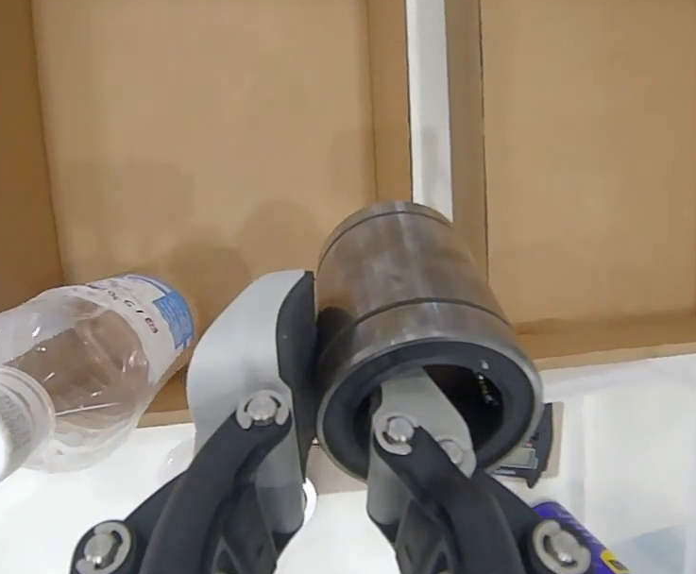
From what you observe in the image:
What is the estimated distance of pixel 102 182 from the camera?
27.8cm

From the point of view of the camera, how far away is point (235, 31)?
0.281m

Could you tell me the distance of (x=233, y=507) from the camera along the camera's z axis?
0.263 ft

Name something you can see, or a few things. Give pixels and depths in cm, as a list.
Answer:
- steel bearing sleeve (417, 295): 11.5 cm

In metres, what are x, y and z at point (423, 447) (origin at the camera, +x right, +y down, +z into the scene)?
(0.015, 0.032, 0.089)

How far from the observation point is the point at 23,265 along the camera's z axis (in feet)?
0.804

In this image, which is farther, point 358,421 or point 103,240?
point 103,240

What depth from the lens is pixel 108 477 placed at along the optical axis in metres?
0.295

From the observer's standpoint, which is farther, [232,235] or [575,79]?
[575,79]

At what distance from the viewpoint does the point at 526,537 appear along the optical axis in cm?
7.5

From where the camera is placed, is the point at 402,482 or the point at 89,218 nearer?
the point at 402,482

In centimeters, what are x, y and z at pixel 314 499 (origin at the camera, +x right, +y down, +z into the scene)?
(-2.4, 14.8, 30.4)

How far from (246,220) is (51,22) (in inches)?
6.34

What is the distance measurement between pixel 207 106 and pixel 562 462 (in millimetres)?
360

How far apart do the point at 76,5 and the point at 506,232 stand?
0.306 m

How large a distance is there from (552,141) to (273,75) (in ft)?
0.637

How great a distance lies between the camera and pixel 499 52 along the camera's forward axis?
1.008ft

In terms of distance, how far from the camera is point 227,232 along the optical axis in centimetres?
29.1
